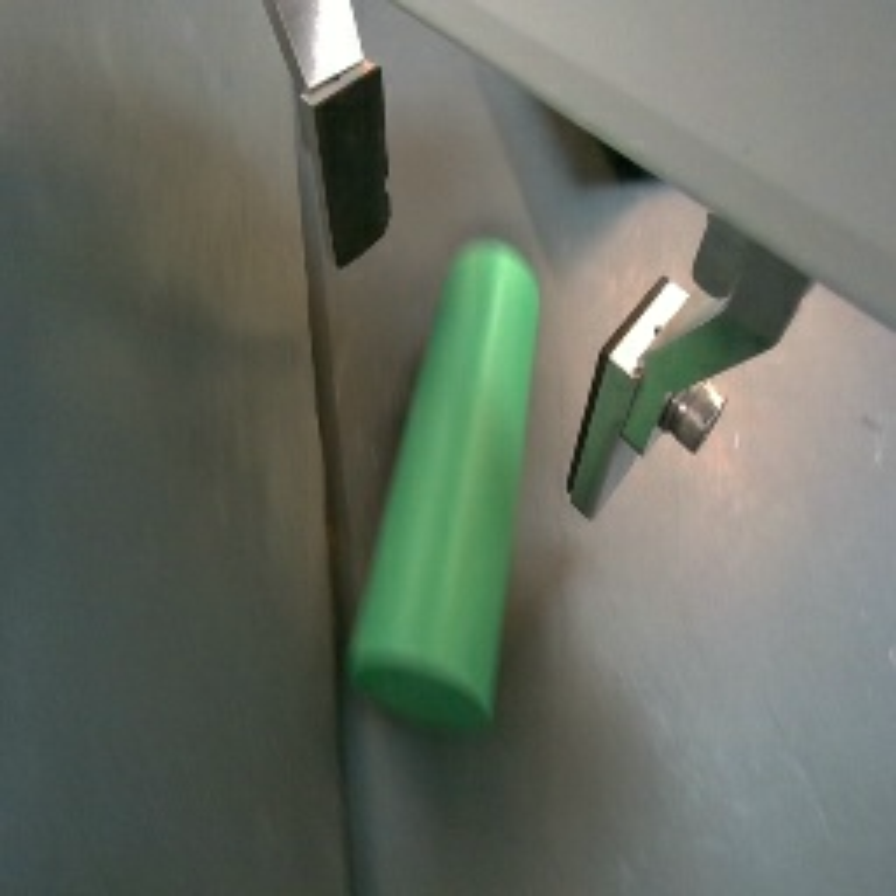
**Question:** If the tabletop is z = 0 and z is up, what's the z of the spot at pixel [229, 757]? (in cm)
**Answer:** Its height is 2.9 cm.

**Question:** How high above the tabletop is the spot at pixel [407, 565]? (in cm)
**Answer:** It's 3.1 cm up.

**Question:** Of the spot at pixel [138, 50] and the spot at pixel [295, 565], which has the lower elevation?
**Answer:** The spot at pixel [295, 565] is lower.

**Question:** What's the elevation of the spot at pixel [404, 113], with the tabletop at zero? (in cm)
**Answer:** It's 0.0 cm up.

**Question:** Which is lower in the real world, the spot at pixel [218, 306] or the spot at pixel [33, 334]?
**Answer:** It's the spot at pixel [218, 306].

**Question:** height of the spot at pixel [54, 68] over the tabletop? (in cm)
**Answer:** Its height is 6.6 cm.

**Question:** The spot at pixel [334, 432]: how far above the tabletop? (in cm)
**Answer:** It's 0.0 cm up.

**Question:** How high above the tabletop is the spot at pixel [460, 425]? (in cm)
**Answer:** It's 3.1 cm up.

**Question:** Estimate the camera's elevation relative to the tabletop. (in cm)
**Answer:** It's 13.9 cm up.

